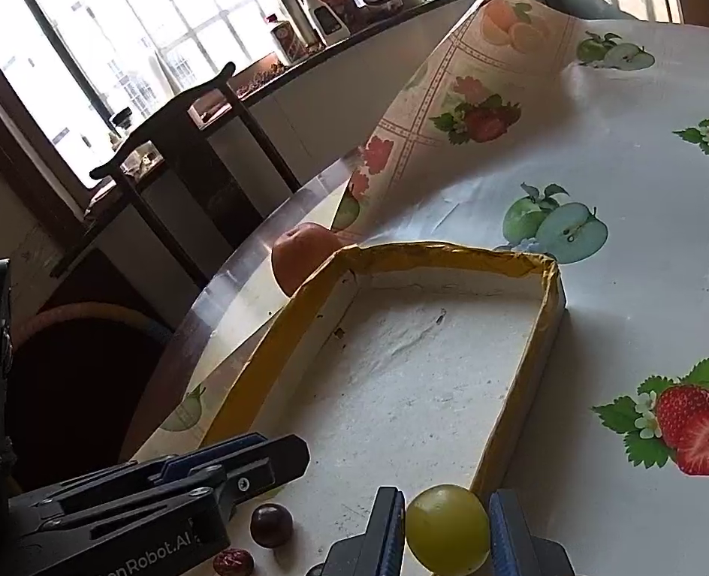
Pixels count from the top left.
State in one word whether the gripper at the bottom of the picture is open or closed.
Open
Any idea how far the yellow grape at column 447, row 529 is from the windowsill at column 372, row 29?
It's about 145 centimeters.
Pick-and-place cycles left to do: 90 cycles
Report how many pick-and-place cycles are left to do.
There are 90 cycles left to do.
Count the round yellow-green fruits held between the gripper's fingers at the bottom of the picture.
There is one round yellow-green fruit between the fingers.
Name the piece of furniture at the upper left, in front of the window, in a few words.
A dark wooden chair
